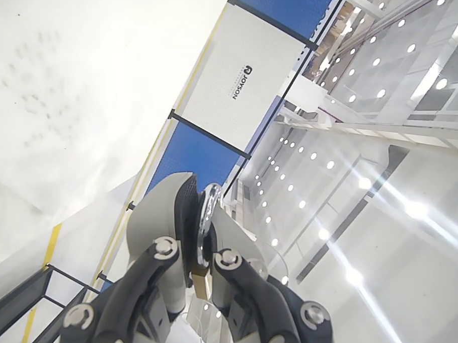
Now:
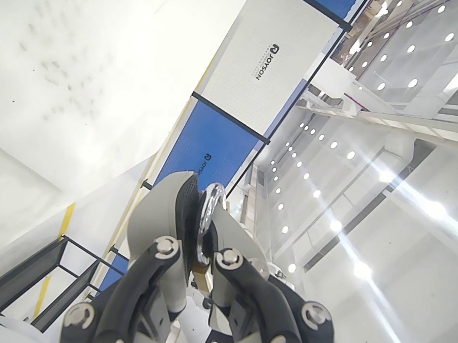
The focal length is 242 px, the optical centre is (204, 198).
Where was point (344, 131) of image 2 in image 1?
[321, 142]
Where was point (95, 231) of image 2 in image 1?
[81, 258]
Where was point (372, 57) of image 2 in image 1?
[341, 72]
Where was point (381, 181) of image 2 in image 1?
[361, 187]
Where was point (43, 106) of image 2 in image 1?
[24, 134]
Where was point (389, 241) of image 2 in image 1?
[376, 245]
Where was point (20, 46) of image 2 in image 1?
[3, 83]
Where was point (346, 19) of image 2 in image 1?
[311, 39]
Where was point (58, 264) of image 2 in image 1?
[43, 295]
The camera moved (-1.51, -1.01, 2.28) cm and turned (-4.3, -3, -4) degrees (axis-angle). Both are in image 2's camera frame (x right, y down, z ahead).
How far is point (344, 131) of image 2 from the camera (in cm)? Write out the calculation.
In image 1: (321, 142)
Lens distortion: small
With the camera's turn undone = (321, 142) rotated by (4.3, 3, 4) degrees = (344, 130)
Shift in y = 130 - 131 = -1 px, too small to triangulate
Depth ≈ 975.9 cm
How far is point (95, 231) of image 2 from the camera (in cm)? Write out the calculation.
In image 1: (81, 258)
Lens distortion: small
With the camera's turn undone = (81, 258) rotated by (4.3, 3, 4) degrees = (95, 230)
Shift in y = 230 - 231 = -1 px, too small to triangulate
Depth ≈ 313.5 cm
